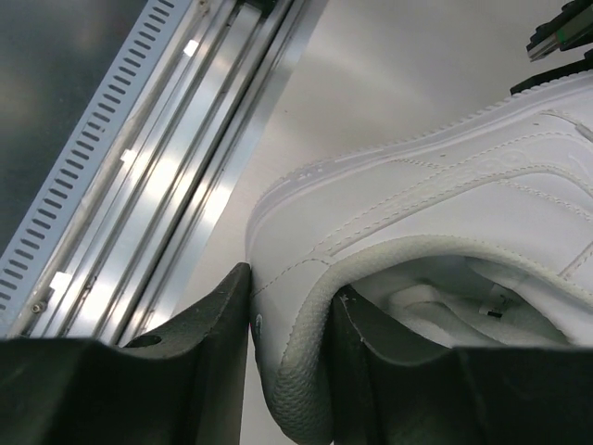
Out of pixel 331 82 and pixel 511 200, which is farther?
pixel 331 82

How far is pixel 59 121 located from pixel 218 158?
160 millimetres

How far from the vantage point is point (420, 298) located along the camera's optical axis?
0.507ft

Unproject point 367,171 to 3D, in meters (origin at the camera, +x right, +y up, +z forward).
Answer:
(0.026, 0.020, 0.135)

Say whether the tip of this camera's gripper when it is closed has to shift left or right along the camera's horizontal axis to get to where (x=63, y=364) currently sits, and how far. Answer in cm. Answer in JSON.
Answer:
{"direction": "left", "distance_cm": 1.8}

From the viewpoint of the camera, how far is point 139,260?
1.190 feet

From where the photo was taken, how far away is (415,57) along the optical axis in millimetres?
419

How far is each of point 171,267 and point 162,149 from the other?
0.397ft

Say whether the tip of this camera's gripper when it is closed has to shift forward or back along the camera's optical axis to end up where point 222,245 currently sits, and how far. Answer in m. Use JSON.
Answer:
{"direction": "forward", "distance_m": 0.226}

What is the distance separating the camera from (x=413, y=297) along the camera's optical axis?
6.08 inches

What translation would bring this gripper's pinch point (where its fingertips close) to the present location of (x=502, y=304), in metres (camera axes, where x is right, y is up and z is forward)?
(0.090, -0.013, 0.002)

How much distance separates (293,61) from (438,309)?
33.2 centimetres

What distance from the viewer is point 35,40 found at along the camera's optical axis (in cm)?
36.2

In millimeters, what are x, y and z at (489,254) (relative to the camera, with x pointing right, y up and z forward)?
(61, -9, 115)

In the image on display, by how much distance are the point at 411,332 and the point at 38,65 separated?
0.439 metres

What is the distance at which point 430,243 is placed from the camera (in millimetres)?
111

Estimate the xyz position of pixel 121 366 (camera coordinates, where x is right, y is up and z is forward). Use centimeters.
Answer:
(-2.0, -1.6, 4.1)

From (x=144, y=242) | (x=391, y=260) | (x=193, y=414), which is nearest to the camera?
(x=193, y=414)

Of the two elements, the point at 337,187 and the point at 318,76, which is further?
the point at 318,76

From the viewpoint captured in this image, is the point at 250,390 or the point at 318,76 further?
the point at 318,76

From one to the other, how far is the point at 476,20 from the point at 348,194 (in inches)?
17.07

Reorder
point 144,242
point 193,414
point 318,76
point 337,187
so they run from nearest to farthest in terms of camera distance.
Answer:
point 193,414, point 337,187, point 144,242, point 318,76

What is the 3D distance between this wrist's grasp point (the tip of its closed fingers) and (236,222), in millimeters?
238

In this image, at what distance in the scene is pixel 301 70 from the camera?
1.309 feet

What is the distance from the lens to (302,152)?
39.3 centimetres

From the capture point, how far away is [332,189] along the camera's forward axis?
132 millimetres

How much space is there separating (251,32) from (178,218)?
8.54 inches
